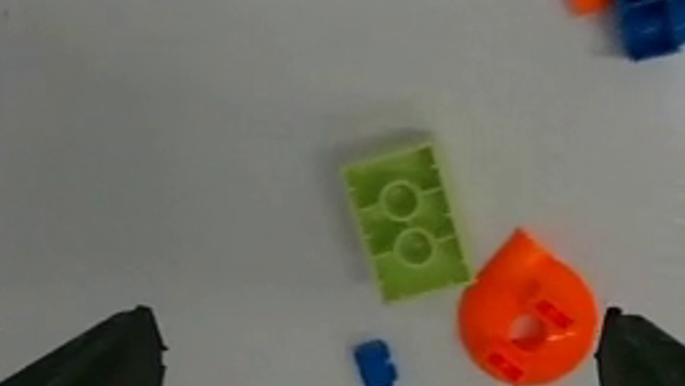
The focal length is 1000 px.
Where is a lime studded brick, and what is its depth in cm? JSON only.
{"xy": [402, 209], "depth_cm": 31.8}
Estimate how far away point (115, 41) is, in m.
0.33
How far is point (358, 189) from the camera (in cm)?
31.8
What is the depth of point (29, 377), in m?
0.11
